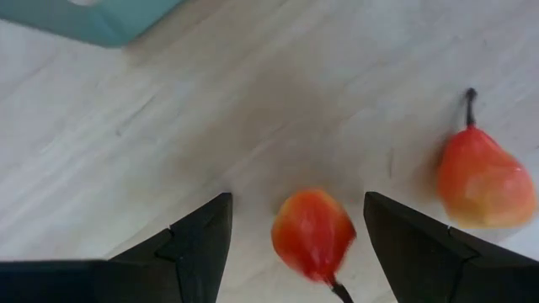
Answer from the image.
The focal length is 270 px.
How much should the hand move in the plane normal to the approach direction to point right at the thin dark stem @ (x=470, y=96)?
It's 6.9 cm to the right and 4.0 cm up in the gripper's frame.
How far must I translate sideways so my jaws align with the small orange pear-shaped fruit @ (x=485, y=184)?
Around 6.4 cm to the right.
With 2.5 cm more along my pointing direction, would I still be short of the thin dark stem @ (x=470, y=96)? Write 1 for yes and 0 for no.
0
